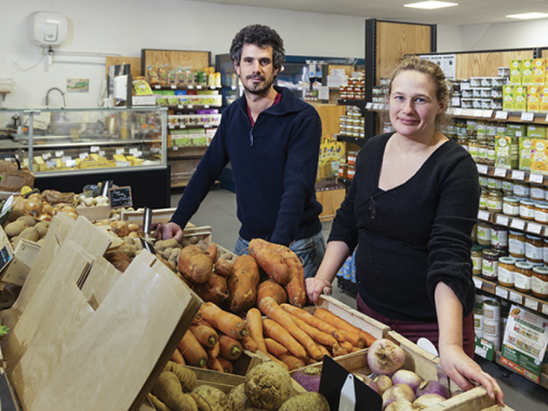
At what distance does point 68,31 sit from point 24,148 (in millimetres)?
4492

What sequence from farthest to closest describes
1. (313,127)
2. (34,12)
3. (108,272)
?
1. (34,12)
2. (313,127)
3. (108,272)

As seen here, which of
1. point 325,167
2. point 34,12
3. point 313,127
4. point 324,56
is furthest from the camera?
point 324,56

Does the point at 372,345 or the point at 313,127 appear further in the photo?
the point at 313,127

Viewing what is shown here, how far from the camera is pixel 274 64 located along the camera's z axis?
2127 mm

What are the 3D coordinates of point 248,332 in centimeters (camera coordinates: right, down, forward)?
(-7, 36, 149)

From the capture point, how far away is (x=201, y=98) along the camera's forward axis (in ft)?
30.7

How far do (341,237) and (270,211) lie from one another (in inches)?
18.9

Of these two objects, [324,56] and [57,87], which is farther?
[324,56]

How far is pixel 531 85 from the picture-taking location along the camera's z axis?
3.12m

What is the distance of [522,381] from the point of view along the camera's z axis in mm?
3244

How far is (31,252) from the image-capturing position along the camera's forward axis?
1786 millimetres

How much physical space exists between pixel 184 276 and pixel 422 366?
77 centimetres

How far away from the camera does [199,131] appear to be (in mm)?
9507

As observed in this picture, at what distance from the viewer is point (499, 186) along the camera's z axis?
347 cm

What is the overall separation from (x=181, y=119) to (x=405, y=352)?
836 centimetres

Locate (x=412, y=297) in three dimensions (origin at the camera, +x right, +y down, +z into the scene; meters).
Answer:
(0.43, 0.29, 1.64)

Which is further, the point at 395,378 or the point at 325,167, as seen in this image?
the point at 325,167

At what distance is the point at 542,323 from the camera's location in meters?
3.16

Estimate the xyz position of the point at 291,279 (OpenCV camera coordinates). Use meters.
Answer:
(0.06, 0.25, 1.75)

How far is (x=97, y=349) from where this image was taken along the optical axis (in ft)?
3.20

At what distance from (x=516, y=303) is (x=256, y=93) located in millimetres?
2237

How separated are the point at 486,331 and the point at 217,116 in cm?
700
